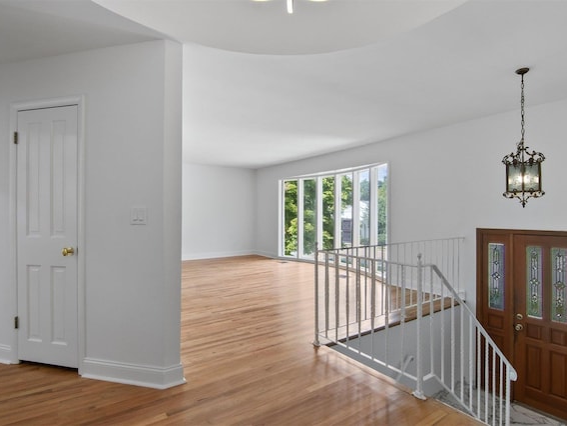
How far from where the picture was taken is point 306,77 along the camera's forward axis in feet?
9.95

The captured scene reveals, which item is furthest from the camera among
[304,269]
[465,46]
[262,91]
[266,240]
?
[266,240]

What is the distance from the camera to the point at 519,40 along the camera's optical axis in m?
2.30

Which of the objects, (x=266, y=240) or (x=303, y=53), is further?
(x=266, y=240)

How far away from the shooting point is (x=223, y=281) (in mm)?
5897

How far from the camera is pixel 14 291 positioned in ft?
8.73

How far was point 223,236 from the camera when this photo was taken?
886 cm

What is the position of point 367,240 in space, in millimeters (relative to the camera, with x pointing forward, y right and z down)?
(6131, 1607, 521)

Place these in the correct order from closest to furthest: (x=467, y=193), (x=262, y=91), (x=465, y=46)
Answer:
(x=465, y=46) → (x=262, y=91) → (x=467, y=193)

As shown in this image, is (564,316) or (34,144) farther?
(564,316)

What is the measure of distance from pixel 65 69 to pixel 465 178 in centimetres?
467

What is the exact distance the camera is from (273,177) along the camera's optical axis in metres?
8.69

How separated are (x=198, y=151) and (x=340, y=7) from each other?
5.18 m

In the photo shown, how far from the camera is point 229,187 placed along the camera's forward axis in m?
8.91

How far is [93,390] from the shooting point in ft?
7.46

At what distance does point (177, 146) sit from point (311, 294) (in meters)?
3.37

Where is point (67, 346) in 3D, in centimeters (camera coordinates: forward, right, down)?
(253, -162, 100)

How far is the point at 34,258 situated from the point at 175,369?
1.42 meters

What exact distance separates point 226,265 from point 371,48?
6039 millimetres

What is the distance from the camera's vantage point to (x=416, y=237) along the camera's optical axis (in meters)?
5.09

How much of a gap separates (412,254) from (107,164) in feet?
14.3

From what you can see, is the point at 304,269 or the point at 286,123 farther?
the point at 304,269

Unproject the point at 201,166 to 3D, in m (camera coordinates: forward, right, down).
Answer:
(8.44, -2.10, -1.19)
